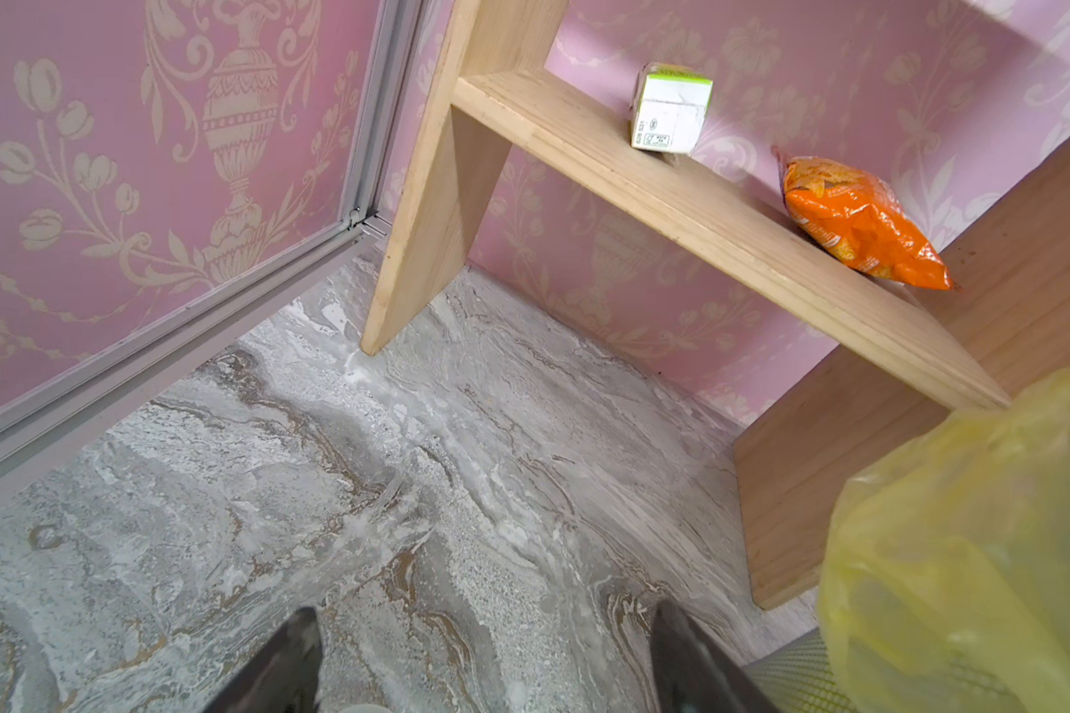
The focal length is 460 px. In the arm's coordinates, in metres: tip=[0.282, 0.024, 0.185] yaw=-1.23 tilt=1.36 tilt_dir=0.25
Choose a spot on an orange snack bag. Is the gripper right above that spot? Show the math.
Orange snack bag: at (842, 203)
Where the gripper would land: below the image
Error right in the image ~ 0.239 m
Error up in the image ~ 0.277 m
Image right, in the arm's axes = (cos(yaw), sin(yaw)) = (cos(-1.23), sin(-1.23)) = (0.334, -0.942)
Image up, in the arm's axes = (-sin(yaw), cos(yaw)) = (0.942, 0.334)
Move = error right * image right + error up * image up = 0.239 * (0.334, -0.942) + 0.277 * (0.942, 0.334) = (0.341, -0.133) m
Goal = tip + move = (0.282, 0.024) + (0.341, -0.133) = (0.623, -0.109) m
Length of the move = sqrt(0.341**2 + (-0.133)**2) = 0.366 m
Lined up (within 0.02 m)? 0.366 >= 0.02, so no
